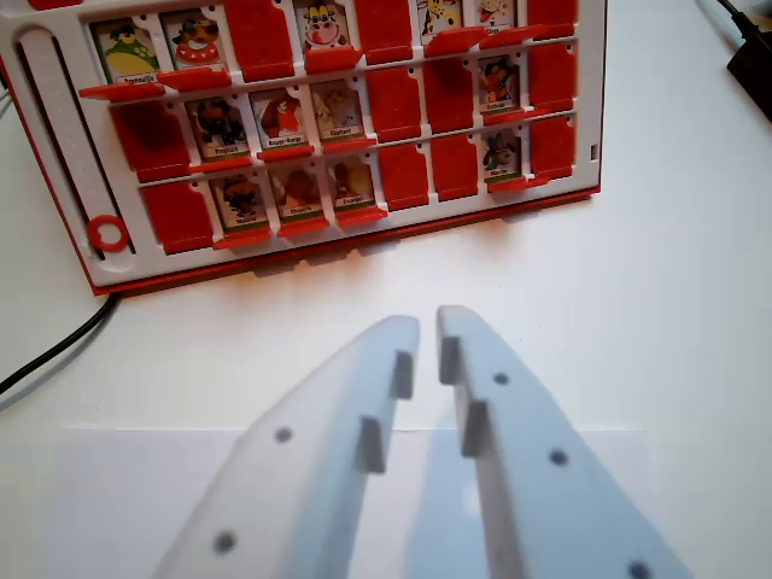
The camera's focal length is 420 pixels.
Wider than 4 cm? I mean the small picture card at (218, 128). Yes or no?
No.
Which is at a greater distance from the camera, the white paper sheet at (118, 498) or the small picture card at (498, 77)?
The small picture card.
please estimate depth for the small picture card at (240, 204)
23.4 cm.
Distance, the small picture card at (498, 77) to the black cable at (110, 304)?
25.3 cm.
